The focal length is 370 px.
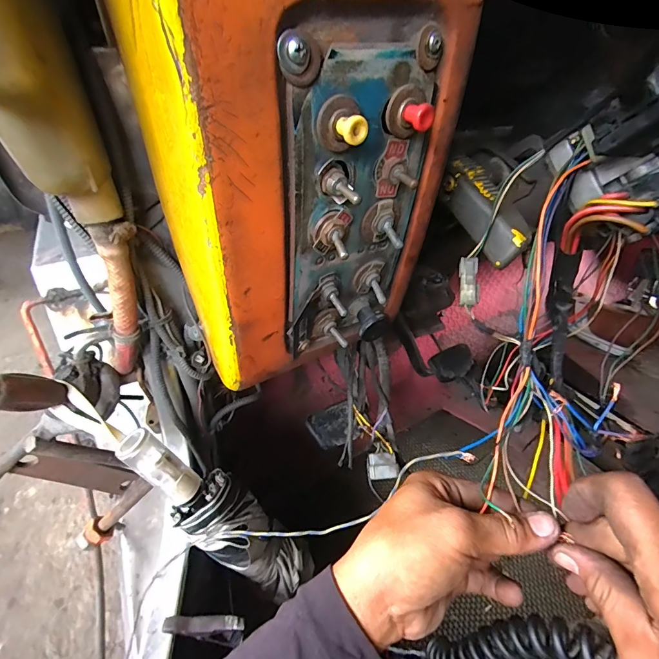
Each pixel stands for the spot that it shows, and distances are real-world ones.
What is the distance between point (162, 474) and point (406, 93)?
0.357 metres

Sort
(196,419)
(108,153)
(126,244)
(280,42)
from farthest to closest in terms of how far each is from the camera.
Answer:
(196,419) → (126,244) → (108,153) → (280,42)

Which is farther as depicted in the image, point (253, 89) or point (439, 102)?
point (439, 102)

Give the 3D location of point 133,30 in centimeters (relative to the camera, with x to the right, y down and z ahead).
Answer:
(-12.0, -18.3, 22.9)

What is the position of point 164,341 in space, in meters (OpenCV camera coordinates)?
(-0.156, 0.011, 0.353)

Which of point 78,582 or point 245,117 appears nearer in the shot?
point 245,117

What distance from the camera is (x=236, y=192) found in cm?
18.3

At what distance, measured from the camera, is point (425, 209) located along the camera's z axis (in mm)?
263

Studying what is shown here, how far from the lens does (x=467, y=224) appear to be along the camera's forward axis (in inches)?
11.20

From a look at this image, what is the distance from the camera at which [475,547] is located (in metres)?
0.217

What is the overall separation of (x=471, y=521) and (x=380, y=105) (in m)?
0.240

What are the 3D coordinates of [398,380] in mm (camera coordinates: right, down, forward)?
(154, 114, 841)

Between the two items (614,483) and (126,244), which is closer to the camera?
(614,483)

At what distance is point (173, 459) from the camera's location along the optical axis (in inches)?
13.95

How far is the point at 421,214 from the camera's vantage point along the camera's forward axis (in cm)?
26.4

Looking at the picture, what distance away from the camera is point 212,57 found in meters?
0.146

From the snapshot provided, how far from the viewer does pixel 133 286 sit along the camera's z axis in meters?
0.305

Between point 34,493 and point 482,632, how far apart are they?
1.595 m

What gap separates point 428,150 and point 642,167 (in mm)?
146

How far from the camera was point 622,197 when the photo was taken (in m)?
0.226

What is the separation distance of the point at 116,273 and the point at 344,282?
0.574ft

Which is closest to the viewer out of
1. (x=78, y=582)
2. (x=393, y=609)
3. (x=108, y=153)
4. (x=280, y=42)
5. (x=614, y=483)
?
(x=280, y=42)

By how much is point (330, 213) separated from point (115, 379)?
27.1 cm
